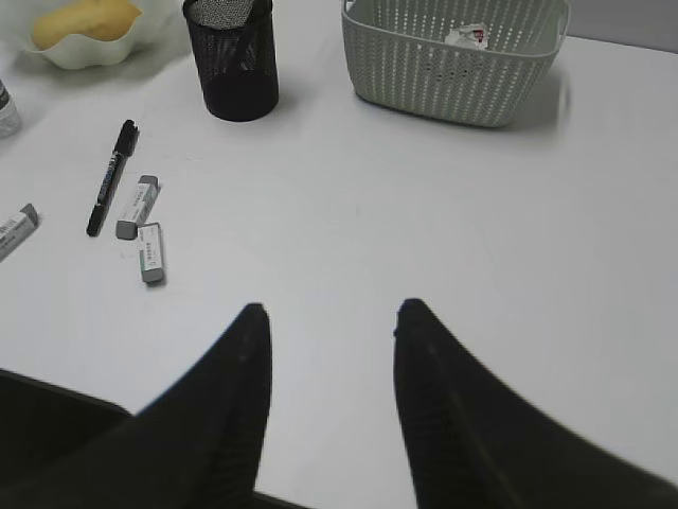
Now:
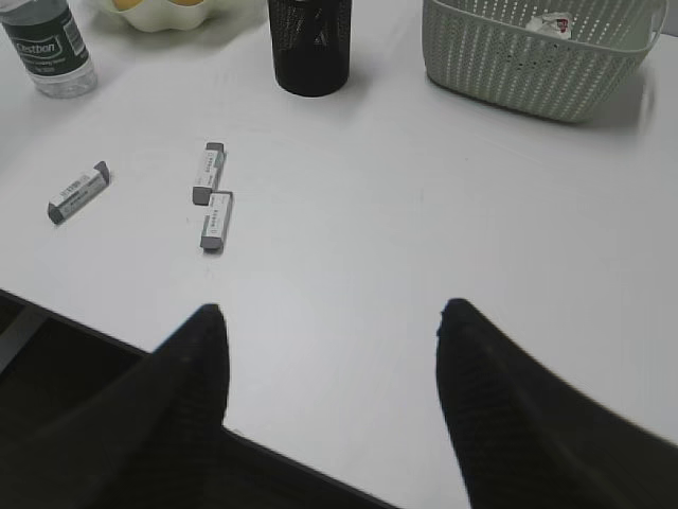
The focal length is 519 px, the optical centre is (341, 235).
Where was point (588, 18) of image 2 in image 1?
[502, 27]
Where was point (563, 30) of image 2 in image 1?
[480, 40]
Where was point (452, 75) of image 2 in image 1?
[378, 91]
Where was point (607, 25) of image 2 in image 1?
[520, 33]
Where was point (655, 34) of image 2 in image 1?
[561, 37]
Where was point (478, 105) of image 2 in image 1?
[406, 117]
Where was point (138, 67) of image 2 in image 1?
[63, 105]
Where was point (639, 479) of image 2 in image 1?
on the gripper
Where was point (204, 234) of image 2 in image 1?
[144, 268]
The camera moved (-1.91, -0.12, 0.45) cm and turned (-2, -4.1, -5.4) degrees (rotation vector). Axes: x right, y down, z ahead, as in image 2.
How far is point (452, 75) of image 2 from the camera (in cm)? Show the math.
Match in image 1: (378, 91)
Lens distortion: small
Without the rotation = (378, 91) rotated by (2, 4.1, 5.4) degrees = (431, 76)
Disparity in x = 431 - 452 = -21 px
Pixels from centre = 431 - 341 = 90 px
Depth = (focal length * move right - pixels from centre * move ahead) / disparity = (519 * (-1.91) - 90 * 0.45) / (-21) = (-991.29 - 40.5) / (-21) = -1031.79 / (-21) = 49.1 cm
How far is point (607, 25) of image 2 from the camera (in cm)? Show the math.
Match in image 1: (520, 33)
Lens distortion: small
Without the rotation = (520, 33) rotated by (2, 4.1, 5.4) degrees = (586, 26)
Disparity in x = 586 - 607 = -21 px
Pixels from centre = 586 - 341 = 245 px
Depth = (focal length * move right - pixels from centre * move ahead) / disparity = (519 * (-1.91) - 245 * 0.45) / (-21) = (-991.29 - 110.25) / (-21) = -1101.54 / (-21) = 52.5 cm
